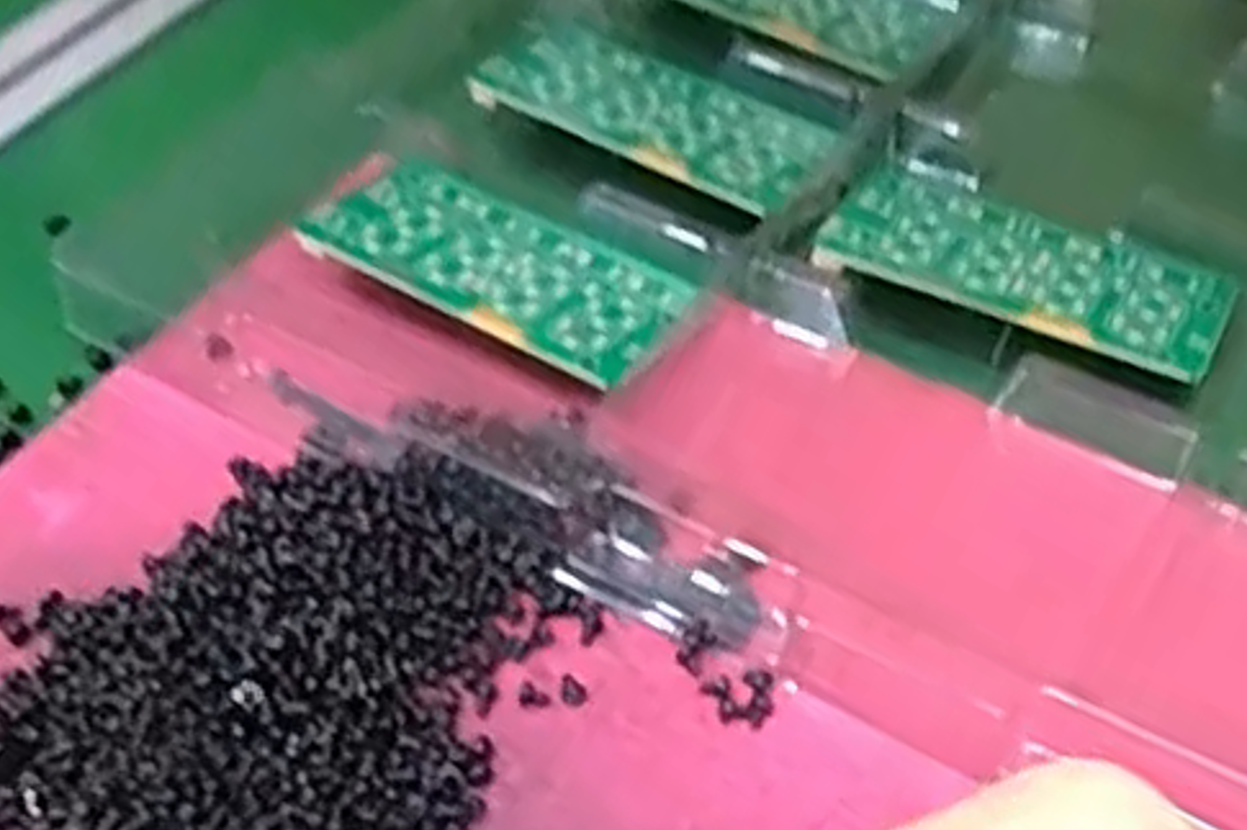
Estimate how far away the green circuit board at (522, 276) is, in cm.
39.2
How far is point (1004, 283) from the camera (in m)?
0.384
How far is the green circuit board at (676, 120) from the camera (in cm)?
42.7
